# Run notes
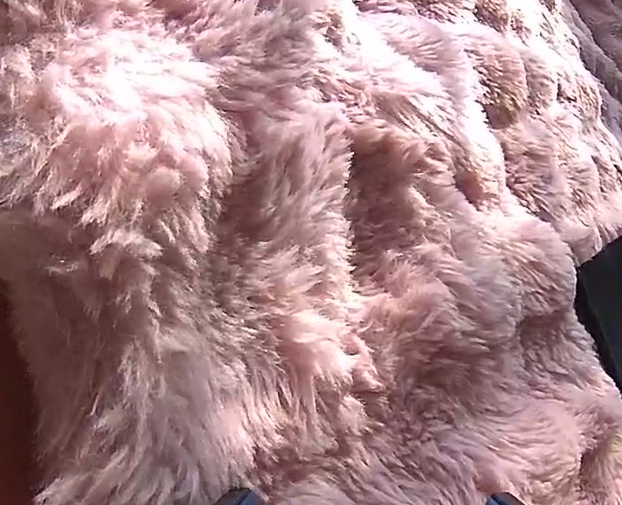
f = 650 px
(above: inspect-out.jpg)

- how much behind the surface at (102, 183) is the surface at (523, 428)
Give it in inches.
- 4.1 in
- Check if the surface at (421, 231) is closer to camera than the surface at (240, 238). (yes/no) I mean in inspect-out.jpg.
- no
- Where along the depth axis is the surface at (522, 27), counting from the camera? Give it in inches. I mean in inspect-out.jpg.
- 19.3 in
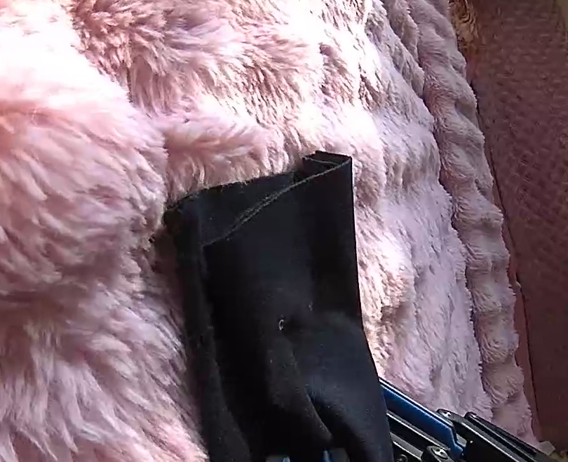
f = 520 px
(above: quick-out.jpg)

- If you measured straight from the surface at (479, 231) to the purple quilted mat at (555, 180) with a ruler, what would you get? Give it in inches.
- 47.8 in
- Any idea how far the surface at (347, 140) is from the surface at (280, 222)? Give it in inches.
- 4.0 in
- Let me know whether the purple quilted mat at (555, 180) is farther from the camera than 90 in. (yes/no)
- no
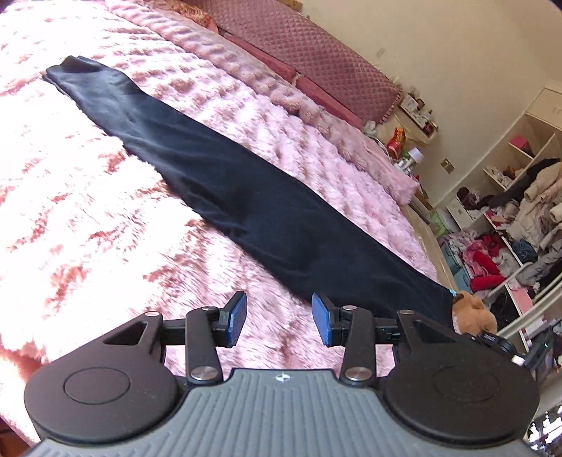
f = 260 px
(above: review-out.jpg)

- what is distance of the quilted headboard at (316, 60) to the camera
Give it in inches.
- 65.7 in
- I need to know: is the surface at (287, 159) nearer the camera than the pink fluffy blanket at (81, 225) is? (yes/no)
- no
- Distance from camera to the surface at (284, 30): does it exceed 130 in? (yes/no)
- no
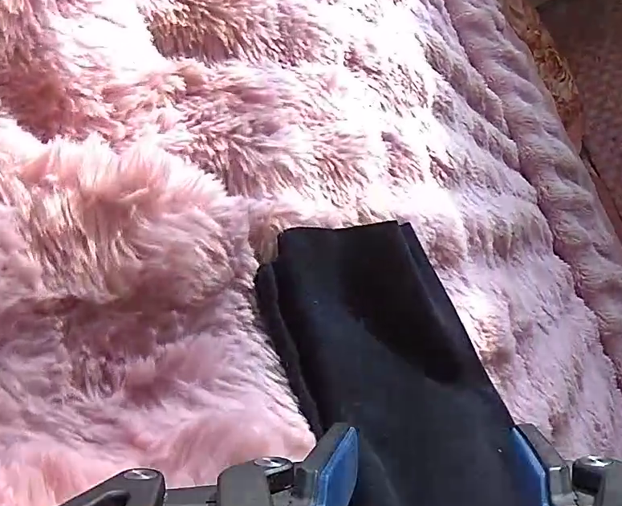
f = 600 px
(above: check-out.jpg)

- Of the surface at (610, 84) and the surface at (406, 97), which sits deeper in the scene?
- the surface at (610, 84)
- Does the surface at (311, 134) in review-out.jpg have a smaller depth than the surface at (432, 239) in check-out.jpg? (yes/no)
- no
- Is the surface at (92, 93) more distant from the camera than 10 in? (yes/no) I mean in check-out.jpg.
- no
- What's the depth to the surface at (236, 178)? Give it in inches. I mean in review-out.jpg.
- 15.0 in
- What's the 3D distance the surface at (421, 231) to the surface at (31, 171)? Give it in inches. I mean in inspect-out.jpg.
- 5.9 in
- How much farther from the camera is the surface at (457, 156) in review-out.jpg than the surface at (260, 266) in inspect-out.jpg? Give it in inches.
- 76.4 in
